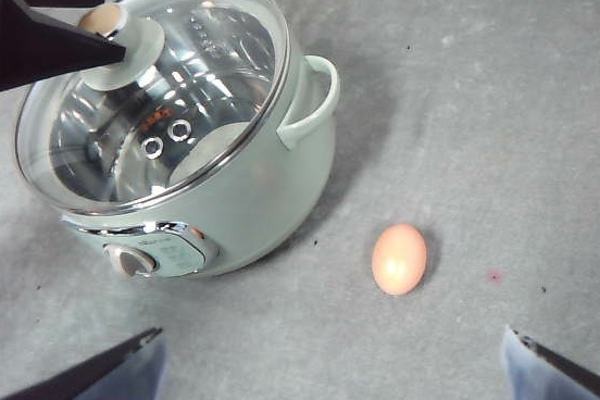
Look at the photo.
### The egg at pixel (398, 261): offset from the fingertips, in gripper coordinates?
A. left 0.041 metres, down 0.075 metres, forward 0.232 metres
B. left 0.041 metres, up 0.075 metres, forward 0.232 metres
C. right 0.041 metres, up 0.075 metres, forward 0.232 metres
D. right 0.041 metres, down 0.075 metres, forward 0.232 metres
D. right 0.041 metres, down 0.075 metres, forward 0.232 metres

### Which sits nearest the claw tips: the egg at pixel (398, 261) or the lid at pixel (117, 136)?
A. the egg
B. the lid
A. the egg

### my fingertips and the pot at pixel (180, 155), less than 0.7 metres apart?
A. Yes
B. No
A. Yes

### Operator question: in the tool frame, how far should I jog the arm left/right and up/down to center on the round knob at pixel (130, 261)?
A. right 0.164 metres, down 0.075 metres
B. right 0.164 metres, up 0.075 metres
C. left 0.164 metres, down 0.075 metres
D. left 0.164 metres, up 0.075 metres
C. left 0.164 metres, down 0.075 metres

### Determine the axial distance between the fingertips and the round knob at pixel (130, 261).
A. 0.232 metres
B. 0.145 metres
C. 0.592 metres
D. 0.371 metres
A. 0.232 metres

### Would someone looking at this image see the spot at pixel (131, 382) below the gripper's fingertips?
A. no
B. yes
B. yes

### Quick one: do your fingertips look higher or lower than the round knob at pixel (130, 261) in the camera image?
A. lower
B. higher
A. lower

